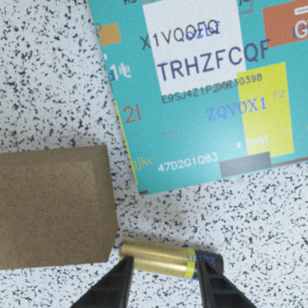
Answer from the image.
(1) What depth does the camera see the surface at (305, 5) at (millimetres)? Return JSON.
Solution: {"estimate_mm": 121}
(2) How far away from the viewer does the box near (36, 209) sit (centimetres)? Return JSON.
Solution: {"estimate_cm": 13.1}
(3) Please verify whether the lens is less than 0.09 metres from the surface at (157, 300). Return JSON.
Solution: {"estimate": false}
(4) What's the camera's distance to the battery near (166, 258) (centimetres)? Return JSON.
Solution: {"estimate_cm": 15.9}
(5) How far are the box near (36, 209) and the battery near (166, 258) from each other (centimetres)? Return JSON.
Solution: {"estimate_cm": 8.0}
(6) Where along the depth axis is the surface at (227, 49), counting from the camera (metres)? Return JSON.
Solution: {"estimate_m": 0.128}
